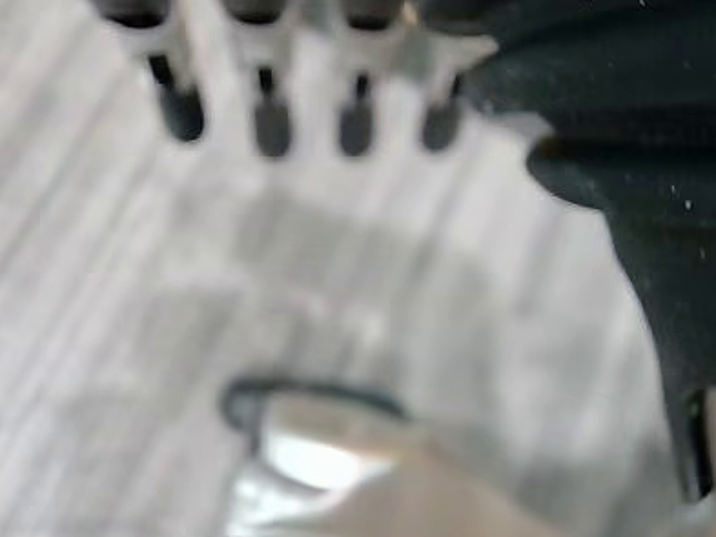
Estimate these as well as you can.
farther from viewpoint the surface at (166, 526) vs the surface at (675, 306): surface at (166, 526)
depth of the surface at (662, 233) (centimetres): 7.0
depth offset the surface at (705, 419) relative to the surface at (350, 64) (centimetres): -5.9
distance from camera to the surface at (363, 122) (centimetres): 16.0
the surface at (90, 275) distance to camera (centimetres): 49.3
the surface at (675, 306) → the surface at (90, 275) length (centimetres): 51.0
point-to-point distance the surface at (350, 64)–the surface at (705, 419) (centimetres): 10.4
